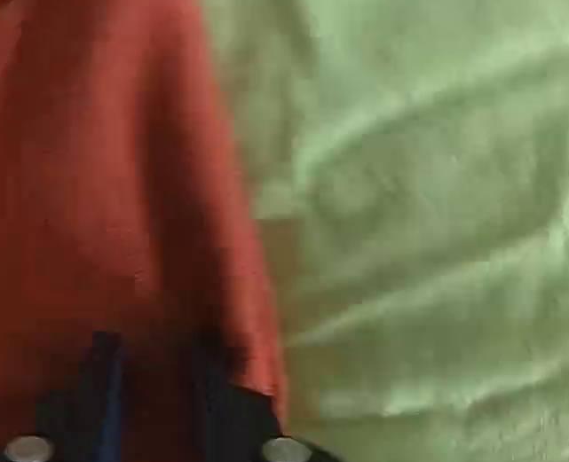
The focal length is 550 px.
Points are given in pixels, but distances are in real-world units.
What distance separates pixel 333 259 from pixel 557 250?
0.171ft

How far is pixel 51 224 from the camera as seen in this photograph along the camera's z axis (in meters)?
0.13

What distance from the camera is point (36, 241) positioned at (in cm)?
13.0

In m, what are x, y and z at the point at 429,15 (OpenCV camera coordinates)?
(0.040, -0.055, 0.133)

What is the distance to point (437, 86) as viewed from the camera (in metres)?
0.13

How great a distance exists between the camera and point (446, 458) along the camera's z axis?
0.351 ft

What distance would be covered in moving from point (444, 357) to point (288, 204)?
50mm

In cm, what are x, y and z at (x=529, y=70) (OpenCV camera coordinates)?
(6.4, -3.9, 12.5)

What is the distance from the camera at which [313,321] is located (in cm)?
12.1

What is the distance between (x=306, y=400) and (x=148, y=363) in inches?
1.39

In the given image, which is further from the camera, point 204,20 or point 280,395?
point 204,20

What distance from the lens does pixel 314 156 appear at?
0.429 ft

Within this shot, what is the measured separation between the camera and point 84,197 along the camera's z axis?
0.13 meters

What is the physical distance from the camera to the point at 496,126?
12.3 cm

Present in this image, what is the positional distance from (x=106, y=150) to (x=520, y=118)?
102mm

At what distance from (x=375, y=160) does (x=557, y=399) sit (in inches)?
2.70

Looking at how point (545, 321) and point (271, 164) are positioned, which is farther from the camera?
point (271, 164)

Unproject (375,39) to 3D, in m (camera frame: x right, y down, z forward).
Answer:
(0.025, -0.048, 0.134)

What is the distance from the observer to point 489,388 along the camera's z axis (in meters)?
0.11

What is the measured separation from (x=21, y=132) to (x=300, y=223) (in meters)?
0.08

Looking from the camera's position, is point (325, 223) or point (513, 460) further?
point (325, 223)
